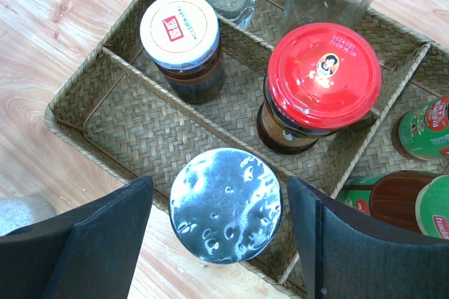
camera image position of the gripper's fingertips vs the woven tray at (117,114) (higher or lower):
lower
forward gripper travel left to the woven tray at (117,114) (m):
0.138
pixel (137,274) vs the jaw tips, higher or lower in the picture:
lower
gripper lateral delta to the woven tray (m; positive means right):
-0.120
